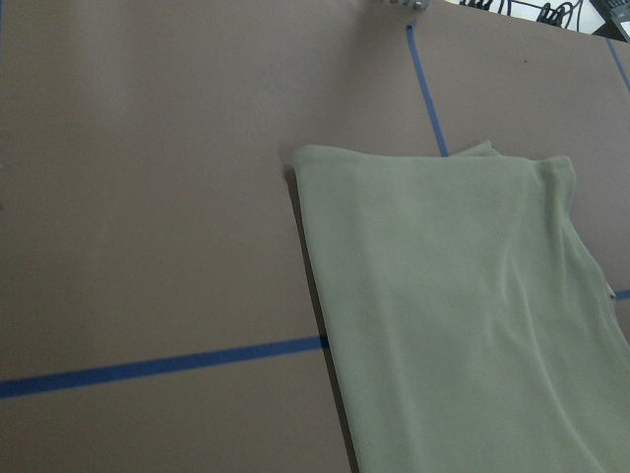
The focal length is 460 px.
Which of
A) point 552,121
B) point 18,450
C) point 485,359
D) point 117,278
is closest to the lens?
point 18,450

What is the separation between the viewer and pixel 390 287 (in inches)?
15.23

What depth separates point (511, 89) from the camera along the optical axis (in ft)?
1.859

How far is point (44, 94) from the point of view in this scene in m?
0.337

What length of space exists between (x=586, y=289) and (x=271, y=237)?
340 millimetres

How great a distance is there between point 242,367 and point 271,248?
93 mm

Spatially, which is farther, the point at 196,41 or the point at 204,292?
the point at 196,41

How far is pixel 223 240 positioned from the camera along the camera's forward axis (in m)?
0.348

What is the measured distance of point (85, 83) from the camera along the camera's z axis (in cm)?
35.2

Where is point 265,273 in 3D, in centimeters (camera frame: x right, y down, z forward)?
(-3.9, 2.6, 35.2)

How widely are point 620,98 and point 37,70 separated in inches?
28.83

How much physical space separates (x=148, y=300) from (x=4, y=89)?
0.185m

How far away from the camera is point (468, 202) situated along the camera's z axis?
1.518ft

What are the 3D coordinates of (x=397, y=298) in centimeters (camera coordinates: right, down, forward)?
(6.9, 4.9, 38.5)

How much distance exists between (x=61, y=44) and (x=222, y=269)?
0.715 ft

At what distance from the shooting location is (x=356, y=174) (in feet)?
1.379

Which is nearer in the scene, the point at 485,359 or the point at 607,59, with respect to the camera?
the point at 485,359

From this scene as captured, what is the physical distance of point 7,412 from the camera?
10.27 inches

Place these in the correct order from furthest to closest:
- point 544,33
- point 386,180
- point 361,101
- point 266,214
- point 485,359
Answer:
point 544,33
point 361,101
point 386,180
point 485,359
point 266,214

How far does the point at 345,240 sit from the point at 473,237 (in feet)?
0.466

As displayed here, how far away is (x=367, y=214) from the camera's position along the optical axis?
1.342 ft

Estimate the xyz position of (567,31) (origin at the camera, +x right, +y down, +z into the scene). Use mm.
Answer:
(374, -309, 676)

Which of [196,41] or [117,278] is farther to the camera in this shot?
[196,41]
